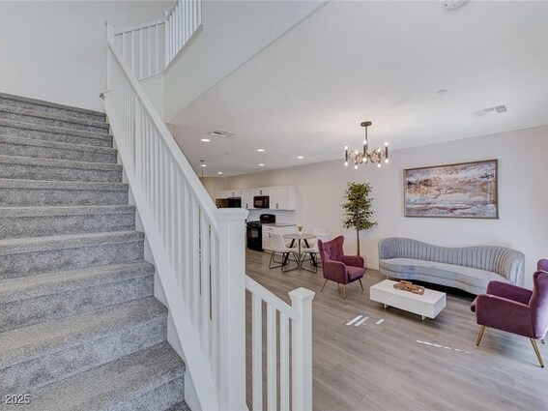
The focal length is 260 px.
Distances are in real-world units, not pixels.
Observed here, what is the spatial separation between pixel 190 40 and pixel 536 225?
5.31m

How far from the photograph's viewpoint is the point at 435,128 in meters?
3.73

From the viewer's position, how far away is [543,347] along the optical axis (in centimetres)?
258

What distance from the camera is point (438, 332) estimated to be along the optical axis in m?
2.94

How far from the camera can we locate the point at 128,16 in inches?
184

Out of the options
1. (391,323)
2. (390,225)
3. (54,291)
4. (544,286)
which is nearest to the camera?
(54,291)

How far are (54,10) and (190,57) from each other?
2763 mm

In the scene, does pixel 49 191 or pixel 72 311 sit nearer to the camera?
pixel 72 311

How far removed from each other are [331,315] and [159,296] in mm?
2522

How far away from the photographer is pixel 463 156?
440 cm

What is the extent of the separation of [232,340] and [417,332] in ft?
8.97

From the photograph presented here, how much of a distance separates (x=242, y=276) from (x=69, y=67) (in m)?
4.78

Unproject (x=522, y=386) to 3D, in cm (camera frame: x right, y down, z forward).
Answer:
(204, 148, 204)

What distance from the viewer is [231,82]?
8.14 ft

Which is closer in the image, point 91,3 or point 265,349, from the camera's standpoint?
point 265,349

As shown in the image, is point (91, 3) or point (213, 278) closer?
point (213, 278)

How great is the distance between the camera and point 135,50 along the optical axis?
3915 mm

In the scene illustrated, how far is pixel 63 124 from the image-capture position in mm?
2640

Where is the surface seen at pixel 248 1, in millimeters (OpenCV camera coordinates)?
(-202, -1696, 2178)

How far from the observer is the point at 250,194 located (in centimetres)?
907

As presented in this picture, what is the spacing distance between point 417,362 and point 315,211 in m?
4.92

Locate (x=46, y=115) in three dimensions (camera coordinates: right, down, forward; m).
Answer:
(-2.12, -0.84, 2.54)

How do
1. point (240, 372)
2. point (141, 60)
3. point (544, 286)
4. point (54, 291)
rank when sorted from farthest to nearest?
point (141, 60)
point (544, 286)
point (54, 291)
point (240, 372)
